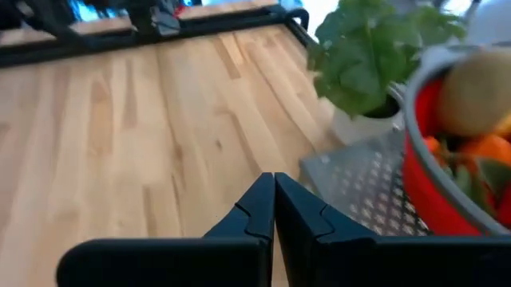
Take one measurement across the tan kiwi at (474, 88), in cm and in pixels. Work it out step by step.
Real size ~ 6.6 cm
Opposite edges: (474, 53), (474, 135)
Apparent size = 135 - 53 = 82 px
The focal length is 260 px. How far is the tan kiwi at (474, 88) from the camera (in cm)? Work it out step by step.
Depth = focal length * real size / apparent size = 260 * 6.6 / 82 = 20.9 cm
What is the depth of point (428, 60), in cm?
22.1
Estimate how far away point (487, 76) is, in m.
0.192
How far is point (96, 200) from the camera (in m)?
0.373
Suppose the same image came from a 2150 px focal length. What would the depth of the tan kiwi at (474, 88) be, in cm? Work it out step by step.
Depth = focal length * real size / apparent size = 2150 * 6.6 / 82 = 173.0 cm
